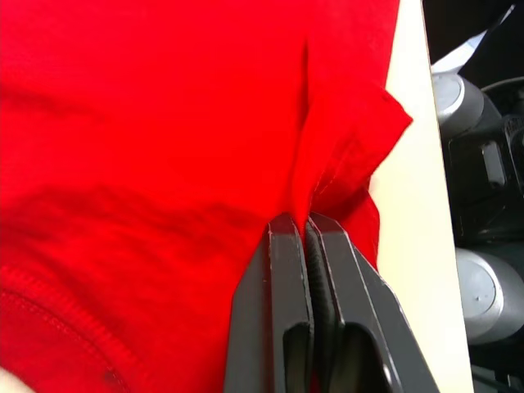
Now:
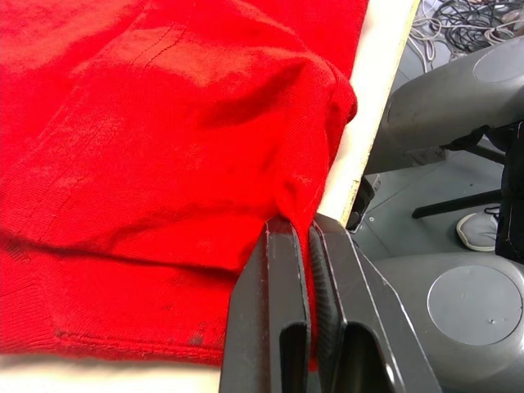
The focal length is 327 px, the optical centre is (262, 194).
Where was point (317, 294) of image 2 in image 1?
on the gripper
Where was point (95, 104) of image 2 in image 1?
hidden
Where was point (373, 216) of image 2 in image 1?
hidden
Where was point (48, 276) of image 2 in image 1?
out of view
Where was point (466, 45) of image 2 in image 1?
hidden
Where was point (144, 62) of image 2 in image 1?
hidden
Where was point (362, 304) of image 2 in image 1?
on the gripper
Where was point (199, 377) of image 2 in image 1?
out of view
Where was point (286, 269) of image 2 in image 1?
on the gripper
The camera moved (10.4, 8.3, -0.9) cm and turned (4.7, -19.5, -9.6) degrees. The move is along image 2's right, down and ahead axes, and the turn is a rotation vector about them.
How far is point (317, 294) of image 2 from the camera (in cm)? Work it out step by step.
In image 1: it moves with the camera, so can't triangulate
Estimated depth ≈ 6.9 cm
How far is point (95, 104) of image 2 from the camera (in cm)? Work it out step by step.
In image 1: hidden, so can't triangulate
Estimated depth ≈ 10.6 cm
